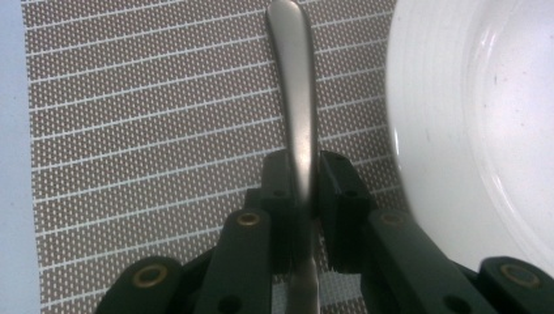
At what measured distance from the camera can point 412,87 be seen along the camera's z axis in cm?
8.6

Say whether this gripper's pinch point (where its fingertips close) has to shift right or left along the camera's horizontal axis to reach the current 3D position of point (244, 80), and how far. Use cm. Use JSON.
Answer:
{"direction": "left", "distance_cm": 2.3}

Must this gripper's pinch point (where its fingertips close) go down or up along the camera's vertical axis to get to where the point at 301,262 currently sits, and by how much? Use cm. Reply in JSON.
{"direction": "down", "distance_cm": 2.5}

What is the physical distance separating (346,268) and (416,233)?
2.4 cm

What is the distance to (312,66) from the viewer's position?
0.106 meters

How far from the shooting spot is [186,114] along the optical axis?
11.6 cm

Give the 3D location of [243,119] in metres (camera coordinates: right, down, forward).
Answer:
(-0.014, -0.015, 0.116)

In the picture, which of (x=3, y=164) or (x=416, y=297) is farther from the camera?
(x=3, y=164)

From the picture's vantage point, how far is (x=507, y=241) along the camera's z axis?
0.281ft

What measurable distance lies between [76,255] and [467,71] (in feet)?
0.511

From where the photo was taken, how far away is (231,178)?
0.112 meters

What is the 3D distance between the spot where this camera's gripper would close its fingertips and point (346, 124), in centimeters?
2.8

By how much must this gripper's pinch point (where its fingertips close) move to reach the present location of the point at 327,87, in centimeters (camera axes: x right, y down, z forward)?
(1.1, -3.7, 0.5)

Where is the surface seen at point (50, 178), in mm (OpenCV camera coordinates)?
(-89, 8, 111)

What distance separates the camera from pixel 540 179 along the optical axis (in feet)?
0.353

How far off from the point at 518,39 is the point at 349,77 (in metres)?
0.068

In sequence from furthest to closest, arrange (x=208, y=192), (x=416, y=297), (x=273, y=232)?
(x=208, y=192)
(x=273, y=232)
(x=416, y=297)

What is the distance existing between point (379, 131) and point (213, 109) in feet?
0.227

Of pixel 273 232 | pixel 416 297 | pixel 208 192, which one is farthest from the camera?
pixel 208 192

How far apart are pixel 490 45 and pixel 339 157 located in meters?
0.077

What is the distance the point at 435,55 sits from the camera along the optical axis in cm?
9.1

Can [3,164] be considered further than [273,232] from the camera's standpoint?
Yes

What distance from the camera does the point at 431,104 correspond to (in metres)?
0.088

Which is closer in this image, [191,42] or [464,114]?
[464,114]

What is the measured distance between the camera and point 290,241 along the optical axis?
0.250 ft

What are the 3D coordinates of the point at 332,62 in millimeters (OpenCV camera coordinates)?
(24, -41, 122)

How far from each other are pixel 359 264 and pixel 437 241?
21 millimetres
